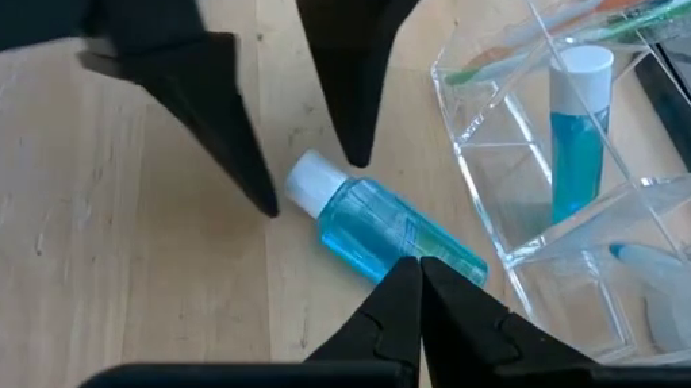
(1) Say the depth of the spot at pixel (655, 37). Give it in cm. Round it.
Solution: 19
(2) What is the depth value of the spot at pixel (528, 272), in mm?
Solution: 209
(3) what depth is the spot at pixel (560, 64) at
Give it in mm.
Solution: 166
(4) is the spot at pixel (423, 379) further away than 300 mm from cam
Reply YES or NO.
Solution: NO
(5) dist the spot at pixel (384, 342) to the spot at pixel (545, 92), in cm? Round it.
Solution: 27
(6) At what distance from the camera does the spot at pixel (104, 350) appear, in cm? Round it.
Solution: 14
